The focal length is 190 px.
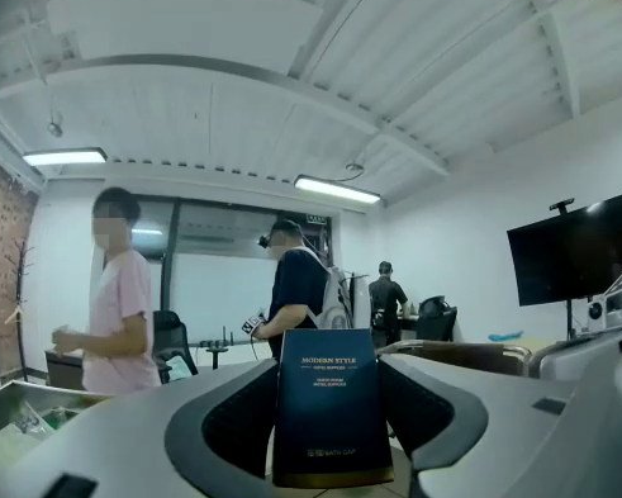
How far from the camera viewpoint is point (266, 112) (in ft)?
5.69

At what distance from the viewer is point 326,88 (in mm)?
1487

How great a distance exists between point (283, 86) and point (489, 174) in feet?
9.30

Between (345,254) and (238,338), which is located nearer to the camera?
(238,338)

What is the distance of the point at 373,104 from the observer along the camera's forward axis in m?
1.65

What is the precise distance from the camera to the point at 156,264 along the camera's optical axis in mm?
2337

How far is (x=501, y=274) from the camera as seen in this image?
182.6 cm

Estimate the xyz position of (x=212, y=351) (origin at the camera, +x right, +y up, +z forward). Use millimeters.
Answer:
(-926, -925, 1545)

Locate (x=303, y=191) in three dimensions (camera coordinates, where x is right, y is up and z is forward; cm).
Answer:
(-13.7, 97.5, 324.3)

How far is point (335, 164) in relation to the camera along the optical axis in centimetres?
263.4

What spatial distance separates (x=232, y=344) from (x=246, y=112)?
2.89m

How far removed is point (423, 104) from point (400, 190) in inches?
78.92

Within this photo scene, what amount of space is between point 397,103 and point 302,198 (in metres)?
2.01

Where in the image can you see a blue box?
[330, 423]

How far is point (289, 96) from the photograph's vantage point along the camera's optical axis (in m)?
1.37

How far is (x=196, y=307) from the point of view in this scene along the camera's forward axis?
2.49 metres

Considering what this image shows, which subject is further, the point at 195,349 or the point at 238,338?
the point at 238,338

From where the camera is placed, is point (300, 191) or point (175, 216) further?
point (300, 191)
